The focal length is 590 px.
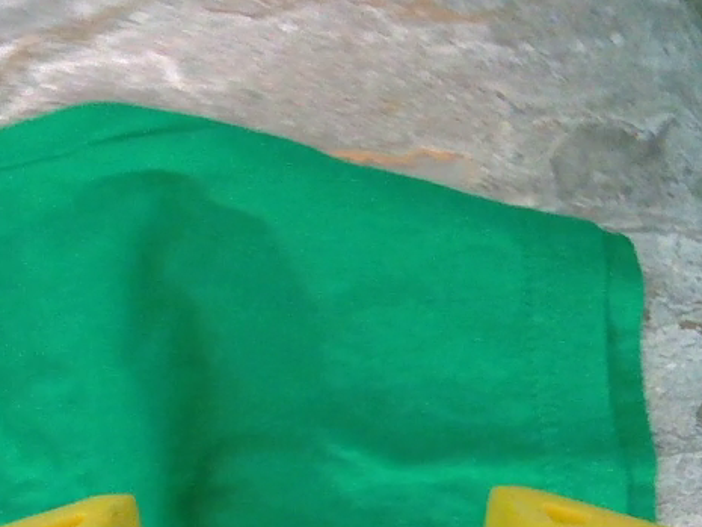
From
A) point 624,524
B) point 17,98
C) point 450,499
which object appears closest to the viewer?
point 624,524

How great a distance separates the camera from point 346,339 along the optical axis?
173 mm

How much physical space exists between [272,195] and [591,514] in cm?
12.6

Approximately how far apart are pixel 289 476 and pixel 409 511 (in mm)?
36

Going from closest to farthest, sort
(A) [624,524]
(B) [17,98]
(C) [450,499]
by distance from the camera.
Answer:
(A) [624,524] < (C) [450,499] < (B) [17,98]

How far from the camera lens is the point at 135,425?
17.1cm

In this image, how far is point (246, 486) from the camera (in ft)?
0.555

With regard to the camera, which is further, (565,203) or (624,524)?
(565,203)

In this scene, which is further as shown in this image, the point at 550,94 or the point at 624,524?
the point at 550,94

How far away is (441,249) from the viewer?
6.83 inches

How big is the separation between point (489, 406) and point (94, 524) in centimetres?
12.0

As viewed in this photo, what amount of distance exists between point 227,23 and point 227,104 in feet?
0.087

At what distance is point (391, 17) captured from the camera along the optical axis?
18.5 centimetres

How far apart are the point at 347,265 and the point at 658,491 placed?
10.7cm

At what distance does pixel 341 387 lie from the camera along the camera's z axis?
171 mm

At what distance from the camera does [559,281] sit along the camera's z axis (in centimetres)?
17.1

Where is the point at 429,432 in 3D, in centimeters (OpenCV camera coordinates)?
(2.2, 4.9, 16.9)

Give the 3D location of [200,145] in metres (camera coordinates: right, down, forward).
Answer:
(-0.047, -0.036, 0.181)

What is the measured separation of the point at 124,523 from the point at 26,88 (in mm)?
161

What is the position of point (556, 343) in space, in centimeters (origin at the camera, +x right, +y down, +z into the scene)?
(5.8, 2.3, 16.9)

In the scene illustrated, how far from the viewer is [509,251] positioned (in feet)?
0.565

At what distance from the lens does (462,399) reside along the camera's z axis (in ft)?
0.556
